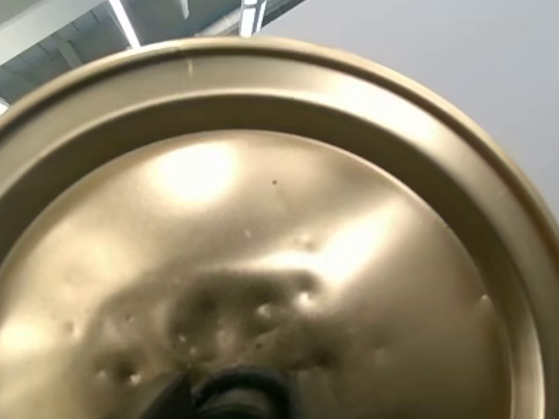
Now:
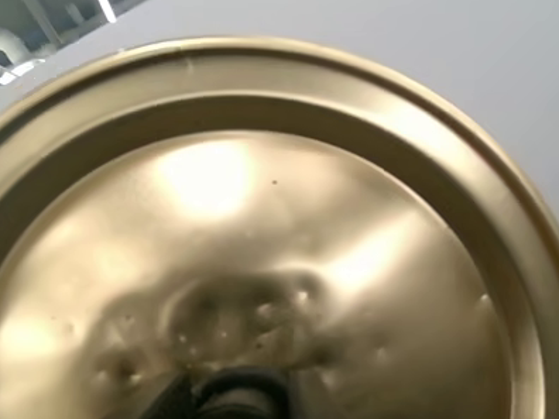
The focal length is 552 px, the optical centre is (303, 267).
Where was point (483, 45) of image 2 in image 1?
[498, 90]
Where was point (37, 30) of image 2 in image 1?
hidden
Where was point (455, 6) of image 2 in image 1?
[469, 56]
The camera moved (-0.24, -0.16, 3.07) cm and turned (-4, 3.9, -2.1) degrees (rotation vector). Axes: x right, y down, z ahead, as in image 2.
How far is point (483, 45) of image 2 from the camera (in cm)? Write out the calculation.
Same point in image 1: (498, 90)
Lens distortion: small
Corrected for the turn = (498, 90) rotated by (4, -3.9, 2.1) degrees = (468, 58)
Disparity in x = 468 − 483 = -15 px
Pixels from centre = 468 − 303 = 165 px
Depth = (focal length × move right − pixels from centre × move ahead) ÷ disparity = (552 × (-0.24) − 165 × 3.07) ÷ (-15) = (-132.48 − 506.55) ÷ (-15) = -639.03 ÷ (-15) = 42.6 cm
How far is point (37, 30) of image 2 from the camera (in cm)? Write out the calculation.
Same point in image 1: hidden, so can't triangulate
Depth by eye ≈ 367.3 cm
